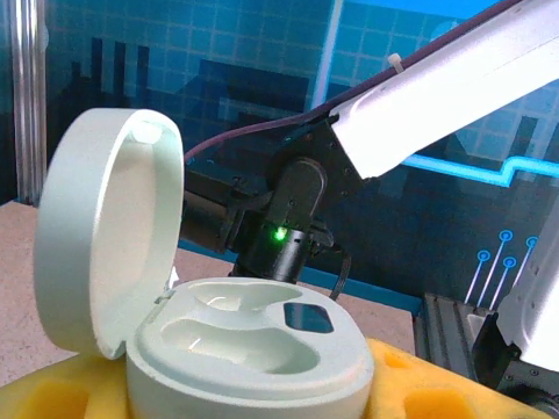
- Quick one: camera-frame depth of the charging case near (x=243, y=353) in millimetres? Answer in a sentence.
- The charging case near (x=243, y=353) sits about 70 mm away.
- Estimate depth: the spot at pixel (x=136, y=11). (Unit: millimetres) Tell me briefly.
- Looks like 686 mm.
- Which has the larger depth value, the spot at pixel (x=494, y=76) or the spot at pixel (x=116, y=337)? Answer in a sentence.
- The spot at pixel (x=494, y=76), it's more distant.
